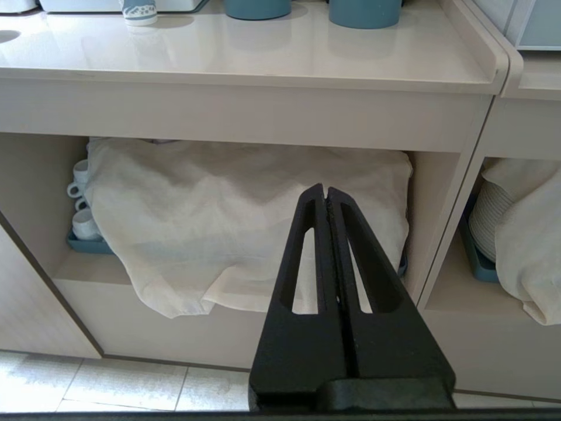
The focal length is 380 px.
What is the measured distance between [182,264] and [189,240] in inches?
2.48

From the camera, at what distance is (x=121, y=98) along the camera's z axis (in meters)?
0.533

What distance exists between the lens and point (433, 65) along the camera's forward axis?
19.32 inches

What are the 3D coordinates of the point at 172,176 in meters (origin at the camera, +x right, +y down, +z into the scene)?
(-0.233, -0.075, 0.837)

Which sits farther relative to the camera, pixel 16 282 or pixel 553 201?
pixel 16 282

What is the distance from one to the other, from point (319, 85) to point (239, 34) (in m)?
0.203

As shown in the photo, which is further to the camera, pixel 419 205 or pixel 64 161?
pixel 64 161

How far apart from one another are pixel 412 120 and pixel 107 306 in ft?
2.674

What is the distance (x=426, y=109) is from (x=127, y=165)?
64.4 cm

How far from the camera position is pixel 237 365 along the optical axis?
1.056 m

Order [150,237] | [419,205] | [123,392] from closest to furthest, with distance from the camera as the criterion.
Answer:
[419,205] → [150,237] → [123,392]

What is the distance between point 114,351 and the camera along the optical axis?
109.2 cm

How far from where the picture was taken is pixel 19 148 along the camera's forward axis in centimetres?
77.6

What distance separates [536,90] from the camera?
0.444 meters

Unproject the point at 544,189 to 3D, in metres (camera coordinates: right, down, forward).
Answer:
(0.471, -0.038, 0.657)

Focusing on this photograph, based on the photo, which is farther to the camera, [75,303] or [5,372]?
[5,372]

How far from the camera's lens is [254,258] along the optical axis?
32.62 inches

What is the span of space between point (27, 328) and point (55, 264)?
0.293 meters

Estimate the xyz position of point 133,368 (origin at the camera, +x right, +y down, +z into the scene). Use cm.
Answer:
(-43.2, 46.6, 112.8)

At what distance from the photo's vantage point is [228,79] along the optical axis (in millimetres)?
492

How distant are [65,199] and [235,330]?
0.513 meters

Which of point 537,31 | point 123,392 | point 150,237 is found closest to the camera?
point 537,31

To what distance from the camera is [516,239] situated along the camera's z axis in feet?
2.373
